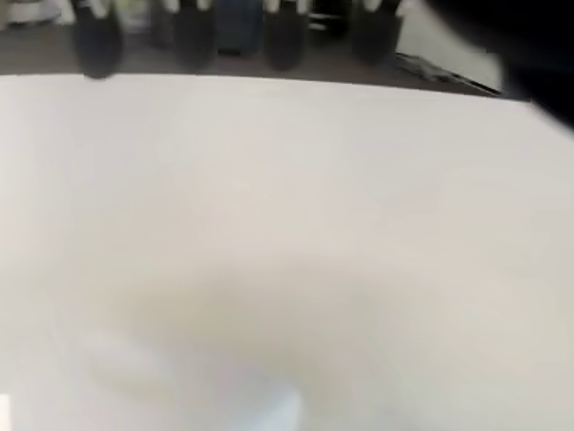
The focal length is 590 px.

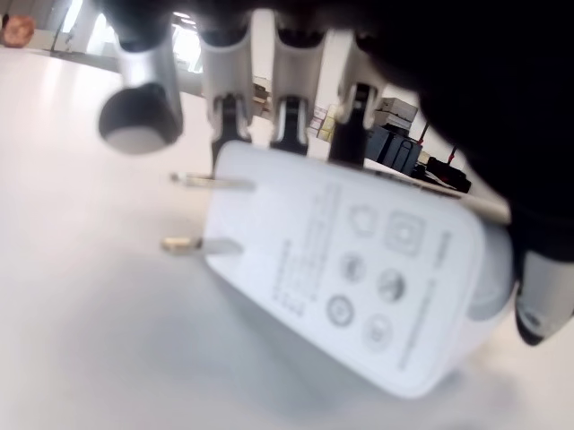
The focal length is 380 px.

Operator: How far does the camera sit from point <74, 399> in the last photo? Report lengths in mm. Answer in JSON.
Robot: {"answer_mm": 46}
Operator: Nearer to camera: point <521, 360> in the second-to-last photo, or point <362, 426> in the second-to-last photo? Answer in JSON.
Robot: {"answer": "point <362, 426> in the second-to-last photo"}
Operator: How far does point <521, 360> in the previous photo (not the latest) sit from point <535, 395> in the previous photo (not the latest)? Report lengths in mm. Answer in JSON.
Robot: {"answer_mm": 17}
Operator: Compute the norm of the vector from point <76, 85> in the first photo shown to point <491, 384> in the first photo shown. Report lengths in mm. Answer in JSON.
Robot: {"answer_mm": 366}
